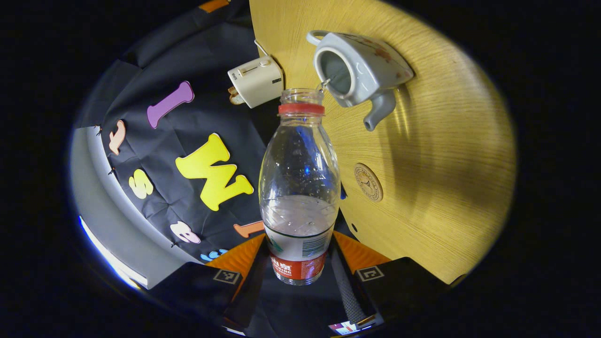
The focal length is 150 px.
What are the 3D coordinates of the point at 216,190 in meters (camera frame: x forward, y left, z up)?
(0.610, 0.386, -0.096)

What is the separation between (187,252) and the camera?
723mm

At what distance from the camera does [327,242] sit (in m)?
0.110

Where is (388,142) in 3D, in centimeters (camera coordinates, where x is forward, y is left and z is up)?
(17.9, -12.2, 4.6)

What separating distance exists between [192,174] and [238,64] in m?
0.606

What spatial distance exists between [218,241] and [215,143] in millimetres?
633

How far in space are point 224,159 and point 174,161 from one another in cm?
30.7

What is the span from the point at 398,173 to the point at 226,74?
726mm

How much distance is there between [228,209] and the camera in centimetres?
65.9

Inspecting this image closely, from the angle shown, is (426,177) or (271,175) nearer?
(271,175)

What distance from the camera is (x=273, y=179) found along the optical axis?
91 mm

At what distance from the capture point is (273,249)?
0.343 feet

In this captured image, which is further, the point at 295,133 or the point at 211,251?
the point at 211,251

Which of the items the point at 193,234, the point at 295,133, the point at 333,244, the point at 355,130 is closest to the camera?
the point at 295,133

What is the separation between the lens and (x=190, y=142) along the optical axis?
540 millimetres

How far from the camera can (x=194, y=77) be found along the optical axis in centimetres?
42.2

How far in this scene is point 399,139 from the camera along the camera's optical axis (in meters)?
0.152

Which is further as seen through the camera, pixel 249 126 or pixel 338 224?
pixel 338 224

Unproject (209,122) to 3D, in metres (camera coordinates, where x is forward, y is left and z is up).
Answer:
(0.528, 0.389, 0.242)

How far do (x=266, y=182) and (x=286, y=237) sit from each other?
0.045 meters

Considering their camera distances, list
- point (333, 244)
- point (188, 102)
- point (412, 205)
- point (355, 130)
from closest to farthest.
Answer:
point (333, 244) < point (412, 205) < point (355, 130) < point (188, 102)

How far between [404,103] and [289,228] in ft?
0.567

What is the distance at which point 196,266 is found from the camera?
0.202 feet
